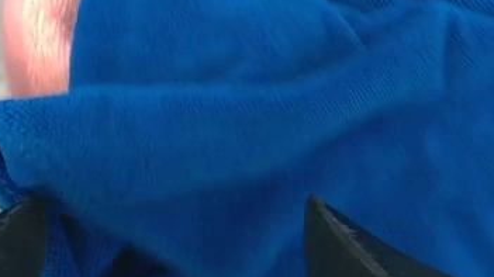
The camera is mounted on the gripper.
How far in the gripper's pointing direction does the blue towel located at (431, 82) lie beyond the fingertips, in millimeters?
38 millimeters forward.
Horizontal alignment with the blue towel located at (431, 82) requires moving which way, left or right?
Hmm, right.
